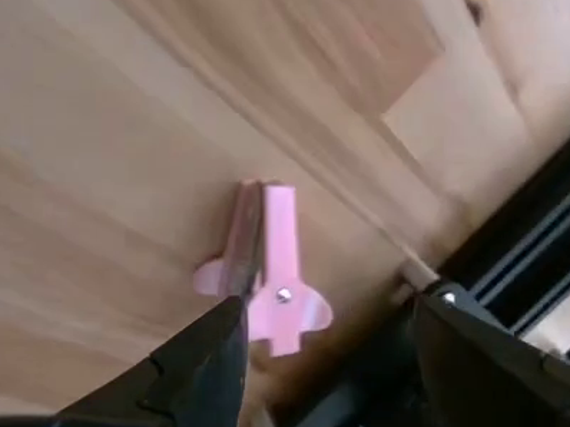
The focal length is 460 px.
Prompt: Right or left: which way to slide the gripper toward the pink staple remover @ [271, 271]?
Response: left

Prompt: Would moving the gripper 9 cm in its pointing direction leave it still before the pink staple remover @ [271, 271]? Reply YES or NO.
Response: NO

